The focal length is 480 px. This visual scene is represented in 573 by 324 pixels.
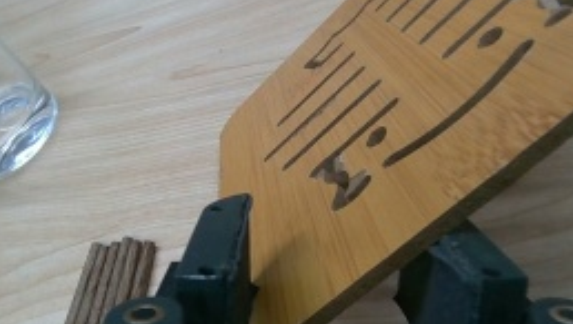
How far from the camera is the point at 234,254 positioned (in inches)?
3.12

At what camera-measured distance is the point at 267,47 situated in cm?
24.0

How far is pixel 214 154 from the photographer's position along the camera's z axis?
209mm

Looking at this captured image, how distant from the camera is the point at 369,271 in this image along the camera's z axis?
3.05 inches

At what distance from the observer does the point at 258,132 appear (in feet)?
0.568

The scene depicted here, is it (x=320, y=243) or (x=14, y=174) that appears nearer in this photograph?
(x=320, y=243)

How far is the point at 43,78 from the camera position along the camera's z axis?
30.7cm

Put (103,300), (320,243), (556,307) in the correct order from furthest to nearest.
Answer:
1. (103,300)
2. (320,243)
3. (556,307)

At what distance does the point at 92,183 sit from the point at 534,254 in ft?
0.618

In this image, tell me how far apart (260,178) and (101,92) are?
16.4 cm

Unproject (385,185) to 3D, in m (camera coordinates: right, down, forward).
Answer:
(0.018, 0.004, 0.086)

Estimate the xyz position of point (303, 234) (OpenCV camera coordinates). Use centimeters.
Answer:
(0.3, 1.5, 9.7)

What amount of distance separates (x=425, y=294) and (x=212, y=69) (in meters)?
0.188

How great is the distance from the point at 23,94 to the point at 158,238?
0.124m

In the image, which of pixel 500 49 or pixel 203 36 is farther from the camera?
pixel 203 36

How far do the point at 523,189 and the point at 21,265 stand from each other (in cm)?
20.7

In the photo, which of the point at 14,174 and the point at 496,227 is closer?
the point at 496,227

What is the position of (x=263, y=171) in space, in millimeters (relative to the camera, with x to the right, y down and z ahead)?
(-7, 3, 148)

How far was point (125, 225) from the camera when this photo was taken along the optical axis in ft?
0.669

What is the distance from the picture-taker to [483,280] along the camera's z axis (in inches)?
2.62

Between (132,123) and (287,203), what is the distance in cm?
15.3

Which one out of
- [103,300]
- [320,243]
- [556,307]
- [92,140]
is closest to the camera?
[556,307]

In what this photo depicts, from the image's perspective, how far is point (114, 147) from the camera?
0.239 meters
